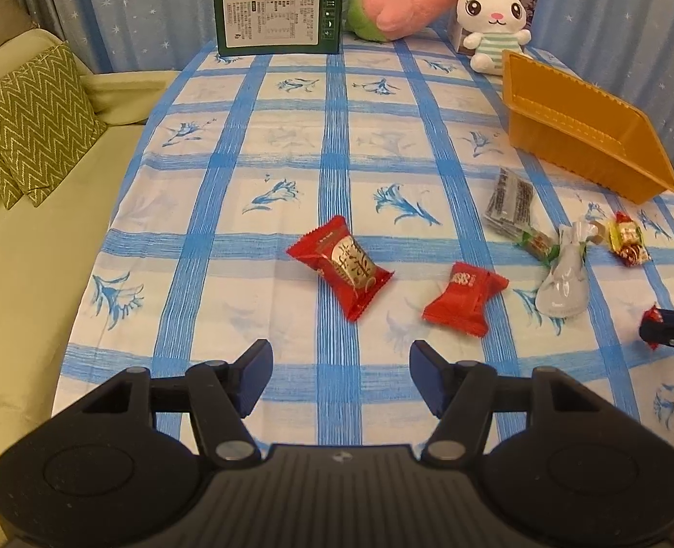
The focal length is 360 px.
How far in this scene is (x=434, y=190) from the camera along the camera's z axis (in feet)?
1.105

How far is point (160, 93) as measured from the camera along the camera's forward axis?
2.857 ft

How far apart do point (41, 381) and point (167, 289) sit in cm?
57.5

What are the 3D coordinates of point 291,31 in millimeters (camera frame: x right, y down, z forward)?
(-74, -383, 475)

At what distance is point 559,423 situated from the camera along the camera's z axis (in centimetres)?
6.1

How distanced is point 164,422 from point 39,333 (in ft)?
2.106

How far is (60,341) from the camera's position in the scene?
57.9cm

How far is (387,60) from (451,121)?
19.0cm

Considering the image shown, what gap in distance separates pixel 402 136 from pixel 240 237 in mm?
219

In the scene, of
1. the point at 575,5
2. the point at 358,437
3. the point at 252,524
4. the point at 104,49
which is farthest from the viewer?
the point at 104,49

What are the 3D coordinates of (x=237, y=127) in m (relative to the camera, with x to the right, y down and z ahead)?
(-0.115, -0.168, 0.382)

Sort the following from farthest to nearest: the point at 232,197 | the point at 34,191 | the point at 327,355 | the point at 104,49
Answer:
the point at 104,49 → the point at 34,191 → the point at 232,197 → the point at 327,355

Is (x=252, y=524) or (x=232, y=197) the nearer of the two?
(x=252, y=524)

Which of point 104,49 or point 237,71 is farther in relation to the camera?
point 104,49

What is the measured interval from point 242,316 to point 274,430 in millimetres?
85

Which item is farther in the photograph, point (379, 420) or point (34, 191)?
point (34, 191)

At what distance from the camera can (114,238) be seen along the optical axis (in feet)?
0.930

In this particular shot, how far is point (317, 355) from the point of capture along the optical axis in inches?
9.47

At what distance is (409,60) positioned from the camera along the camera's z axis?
0.516 meters

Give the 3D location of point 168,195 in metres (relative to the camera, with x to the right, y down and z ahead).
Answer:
(-0.164, -0.075, 0.318)

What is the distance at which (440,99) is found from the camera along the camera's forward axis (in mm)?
440

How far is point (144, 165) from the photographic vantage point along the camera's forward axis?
1.105 feet

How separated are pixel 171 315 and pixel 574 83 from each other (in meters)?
0.608
